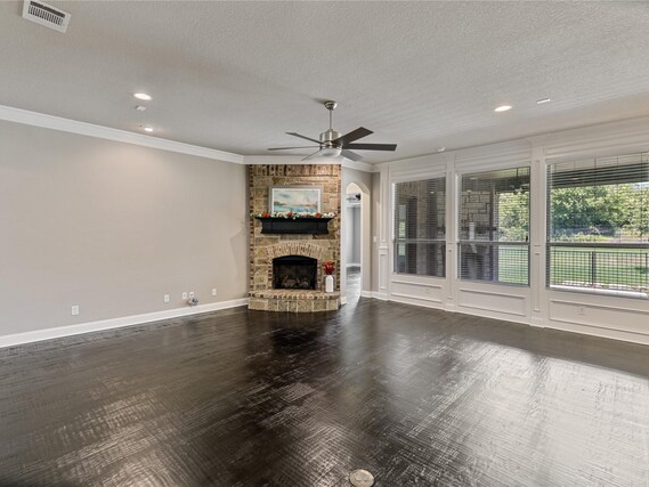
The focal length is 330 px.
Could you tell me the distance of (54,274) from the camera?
4.25m

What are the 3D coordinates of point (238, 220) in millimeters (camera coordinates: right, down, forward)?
(-1720, -456, 6439)

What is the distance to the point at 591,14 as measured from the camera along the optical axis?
2315 millimetres

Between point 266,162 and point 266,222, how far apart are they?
1.21 metres

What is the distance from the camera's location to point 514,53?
110 inches

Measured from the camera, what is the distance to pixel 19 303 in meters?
3.98

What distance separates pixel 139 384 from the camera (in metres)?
3.00

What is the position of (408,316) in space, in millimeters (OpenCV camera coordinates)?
(1456, 1271, 5763)

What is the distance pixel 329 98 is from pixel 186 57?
1.53m

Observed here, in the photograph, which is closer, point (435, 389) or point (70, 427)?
point (70, 427)

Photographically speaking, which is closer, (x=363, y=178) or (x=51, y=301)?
(x=51, y=301)

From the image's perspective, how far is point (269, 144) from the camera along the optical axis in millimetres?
5542

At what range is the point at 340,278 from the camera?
670 centimetres

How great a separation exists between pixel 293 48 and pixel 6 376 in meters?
4.13

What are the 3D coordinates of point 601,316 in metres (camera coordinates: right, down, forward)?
(3.91, 1.03, 4.82)

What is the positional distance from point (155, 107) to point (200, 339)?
3.02 m

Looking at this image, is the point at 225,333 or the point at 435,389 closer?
the point at 435,389

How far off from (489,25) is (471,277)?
4586 millimetres

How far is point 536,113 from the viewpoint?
422 centimetres

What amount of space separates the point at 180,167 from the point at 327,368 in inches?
168

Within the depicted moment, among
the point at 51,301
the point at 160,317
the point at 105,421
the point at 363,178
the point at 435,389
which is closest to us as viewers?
the point at 105,421

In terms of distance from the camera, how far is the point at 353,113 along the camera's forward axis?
4.12 meters

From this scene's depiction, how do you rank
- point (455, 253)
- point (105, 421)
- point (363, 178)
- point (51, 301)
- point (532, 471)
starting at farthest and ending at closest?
point (363, 178), point (455, 253), point (51, 301), point (105, 421), point (532, 471)
